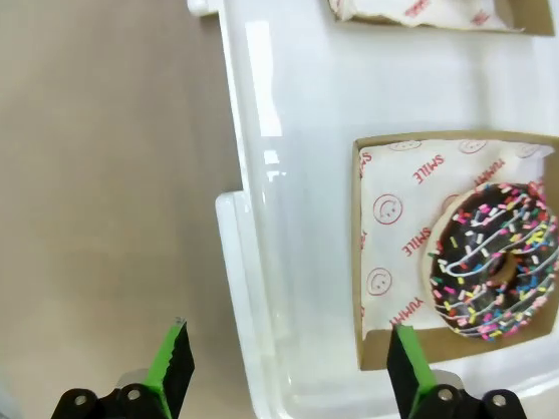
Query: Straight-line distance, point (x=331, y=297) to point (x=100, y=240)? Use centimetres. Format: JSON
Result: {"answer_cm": 15.4}
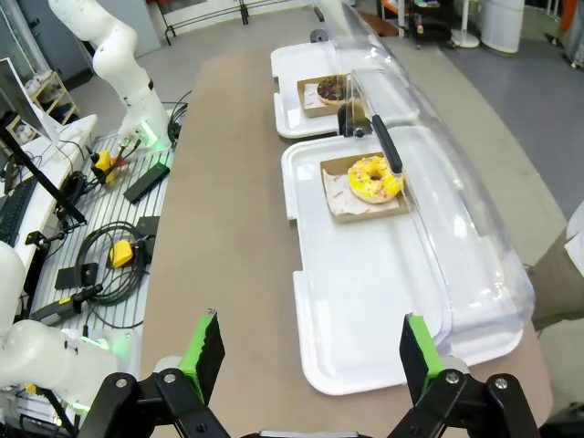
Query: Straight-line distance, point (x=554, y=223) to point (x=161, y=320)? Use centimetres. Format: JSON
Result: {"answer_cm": 187.1}
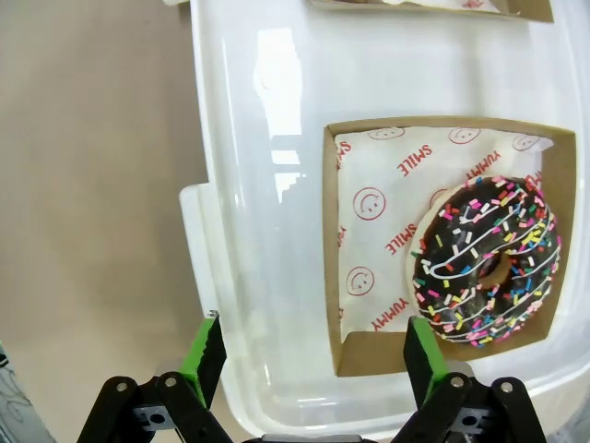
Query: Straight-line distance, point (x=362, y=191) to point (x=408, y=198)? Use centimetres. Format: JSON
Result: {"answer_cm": 2.6}
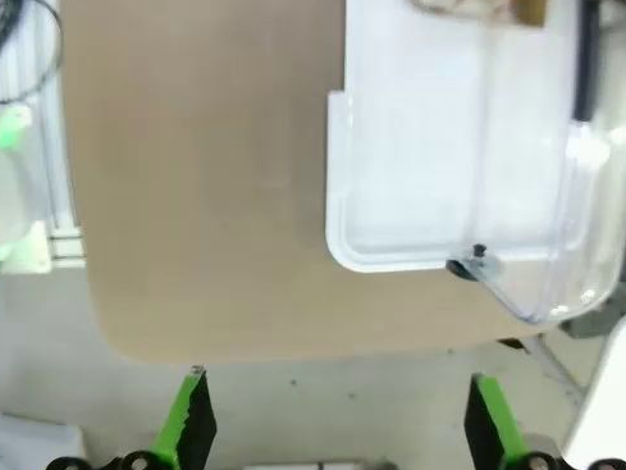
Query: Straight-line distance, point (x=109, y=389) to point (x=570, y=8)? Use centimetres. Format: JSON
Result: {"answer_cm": 180.7}
